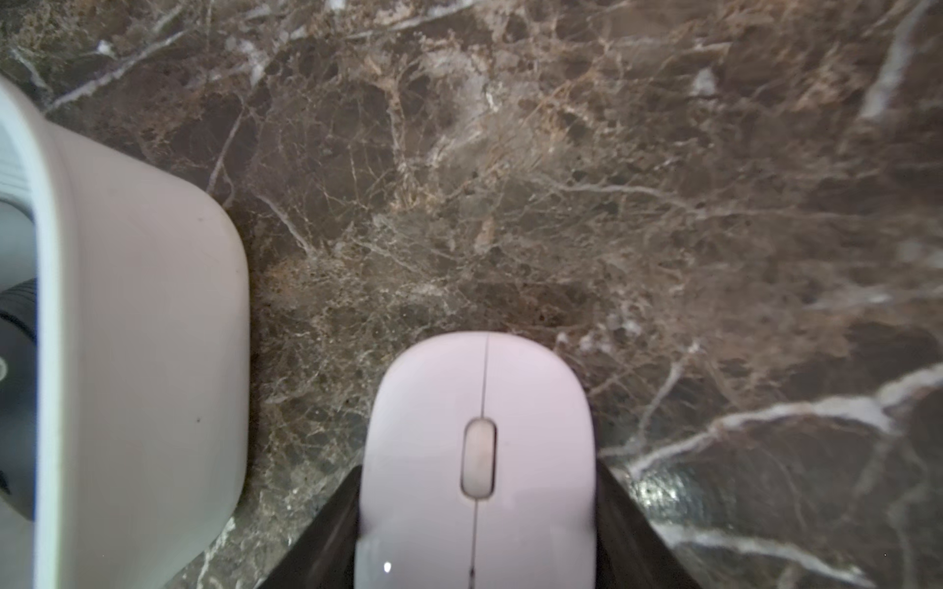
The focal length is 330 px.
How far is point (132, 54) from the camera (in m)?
0.15
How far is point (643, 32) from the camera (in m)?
0.11
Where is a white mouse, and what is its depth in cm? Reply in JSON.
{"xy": [479, 481], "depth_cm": 7.6}
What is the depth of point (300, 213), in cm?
13.6
